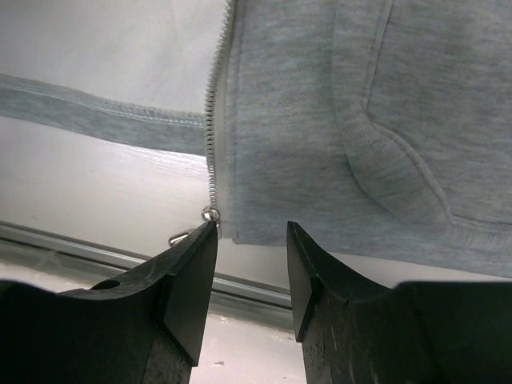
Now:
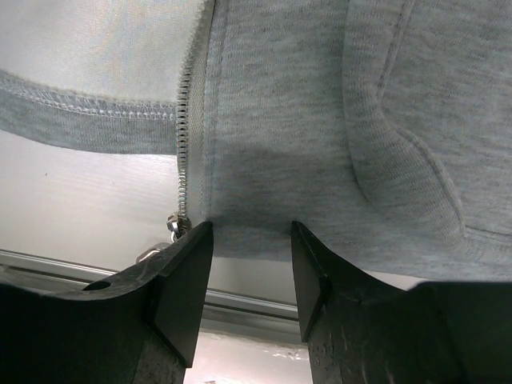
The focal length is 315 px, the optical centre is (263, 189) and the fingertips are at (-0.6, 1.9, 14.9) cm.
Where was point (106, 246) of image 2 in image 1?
[141, 233]
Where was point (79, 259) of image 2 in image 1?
[118, 245]
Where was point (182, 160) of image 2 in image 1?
[210, 160]
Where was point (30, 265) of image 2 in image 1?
[75, 251]
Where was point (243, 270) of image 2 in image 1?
[263, 256]
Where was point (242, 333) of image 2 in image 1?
[250, 319]
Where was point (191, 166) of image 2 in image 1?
[218, 165]
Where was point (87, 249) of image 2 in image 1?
[125, 237]
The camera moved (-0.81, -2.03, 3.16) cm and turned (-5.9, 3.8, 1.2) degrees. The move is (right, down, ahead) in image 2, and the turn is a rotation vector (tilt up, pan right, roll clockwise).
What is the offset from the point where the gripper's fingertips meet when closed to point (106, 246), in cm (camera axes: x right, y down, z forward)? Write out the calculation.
Same point in image 1: (141, 233)
Lens distortion: small
Corrected for the turn = (141, 233) rotated by (5.9, -3.8, -1.2) degrees = (118, 204)
Parallax in y = 204 - 246 = -42 px
Pixels from centre = 204 - 189 = 15 px
Depth = (focal length * move down - pixels from centre * move ahead) / parallax = (315 * (-2.03) - 15 * 3.16) / (-42) = (-639.45 - 47.4) / (-42) = -686.85 / (-42) = 16.4 cm
Right of the camera = (x - centre x) * depth / focal length = (106 - 263) * 16.4 / 315 = -8.2 cm
Down from the camera = (y - centre y) * depth / focal length = (246 - 189) * 16.4 / 315 = 3.0 cm
From the fingertips = (right, down, depth) - fingertips = (-8.2, 3.0, 16.4) - (-0.6, 1.9, 14.9) = (-7.6, 1.1, 1.5) cm
Would the fingertips close on that exact spot? no
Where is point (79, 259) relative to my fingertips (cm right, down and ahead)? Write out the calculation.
Same point in image 1: (118, 245)
Lens distortion: small
Corrected for the turn = (118, 245) rotated by (5.9, -3.8, -1.2) degrees = (95, 217)
Parallax in y = 217 - 259 = -42 px
Pixels from centre = 217 - 189 = 28 px
Depth = (focal length * move down - pixels from centre * move ahead) / parallax = (315 * (-2.03) - 28 * 3.16) / (-42) = (-639.45 - 88.48) / (-42) = -727.93 / (-42) = 17.3 cm
Right of the camera = (x - centre x) * depth / focal length = (79 - 263) * 17.3 / 315 = -10.1 cm
Down from the camera = (y - centre y) * depth / focal length = (259 - 189) * 17.3 / 315 = 3.8 cm
From the fingertips = (right, down, depth) - fingertips = (-10.1, 3.8, 17.3) - (-0.6, 1.9, 14.9) = (-9.5, 1.9, 2.4) cm
Would the fingertips close on that exact spot? no
